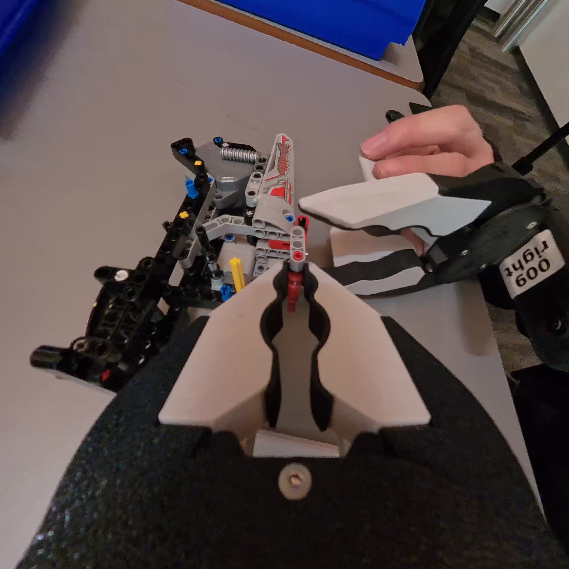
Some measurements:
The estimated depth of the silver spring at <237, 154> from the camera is 18.7 centimetres.
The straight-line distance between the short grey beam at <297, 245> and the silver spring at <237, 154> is 8.9 centimetres.
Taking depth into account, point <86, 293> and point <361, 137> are 30.0 centimetres apart.
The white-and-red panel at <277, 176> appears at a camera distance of 18.2 centimetres.
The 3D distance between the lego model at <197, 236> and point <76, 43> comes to 24.2 centimetres.
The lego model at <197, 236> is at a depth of 14.6 centimetres.
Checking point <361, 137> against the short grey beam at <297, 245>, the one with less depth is the short grey beam at <297, 245>.
